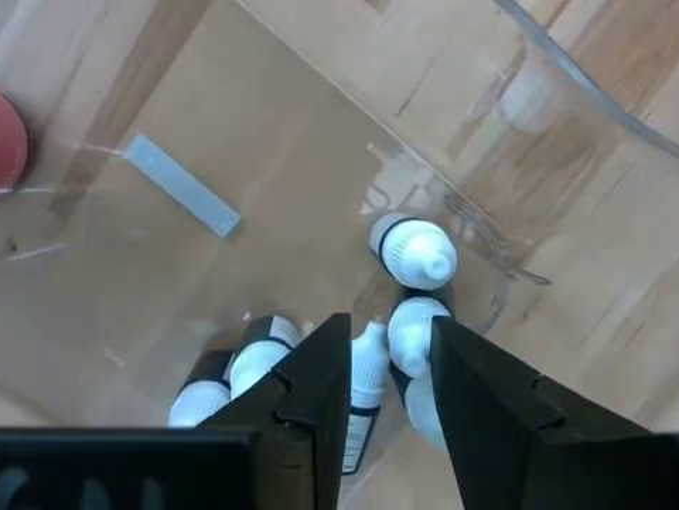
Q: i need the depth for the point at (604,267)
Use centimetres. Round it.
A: 16
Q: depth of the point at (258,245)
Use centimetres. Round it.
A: 16
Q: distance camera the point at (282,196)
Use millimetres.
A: 153
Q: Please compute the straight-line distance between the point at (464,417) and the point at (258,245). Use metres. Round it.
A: 0.09
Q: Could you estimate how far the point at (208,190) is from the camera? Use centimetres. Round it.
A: 15
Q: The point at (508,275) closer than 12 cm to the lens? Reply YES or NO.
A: NO
